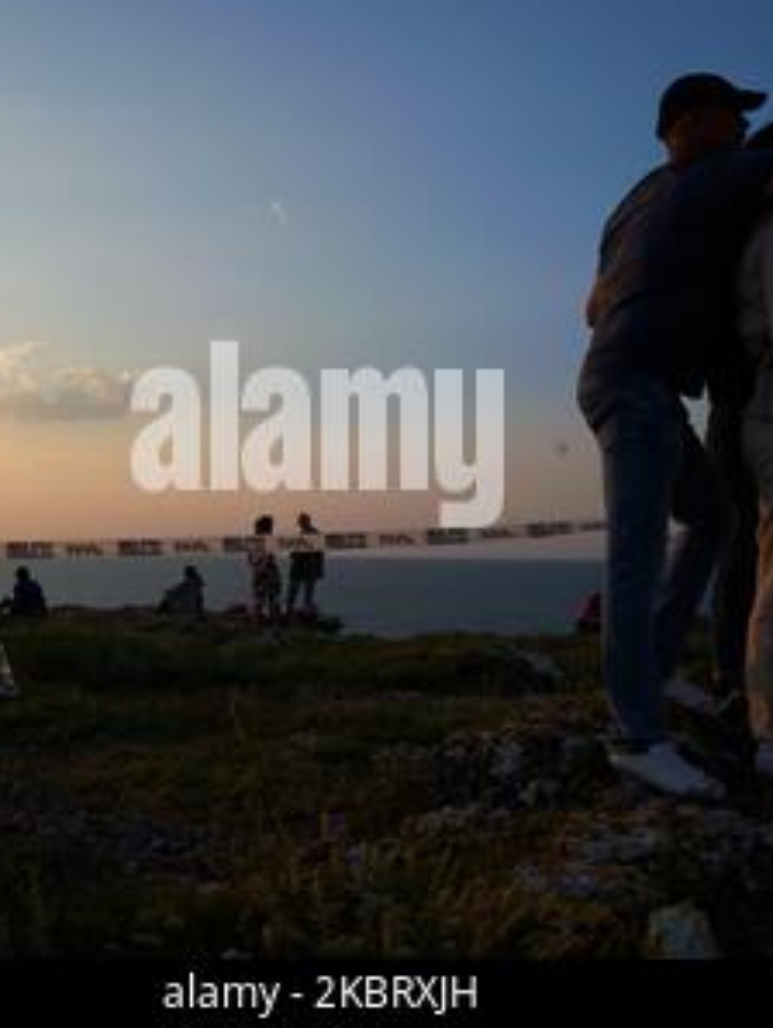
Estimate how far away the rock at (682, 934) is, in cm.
360.7
